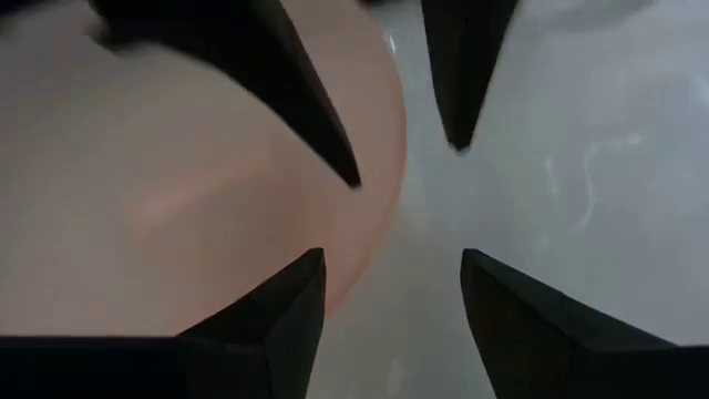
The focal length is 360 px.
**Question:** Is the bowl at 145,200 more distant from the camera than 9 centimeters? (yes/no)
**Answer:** yes

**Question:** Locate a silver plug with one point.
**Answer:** not visible

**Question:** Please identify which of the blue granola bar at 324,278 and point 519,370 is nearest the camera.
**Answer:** no blue granola bar in view

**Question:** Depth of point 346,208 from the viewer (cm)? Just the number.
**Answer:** 18.8

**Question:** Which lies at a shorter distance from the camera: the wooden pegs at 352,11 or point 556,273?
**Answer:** no wooden pegs visible

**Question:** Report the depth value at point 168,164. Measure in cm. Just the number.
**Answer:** 22.4

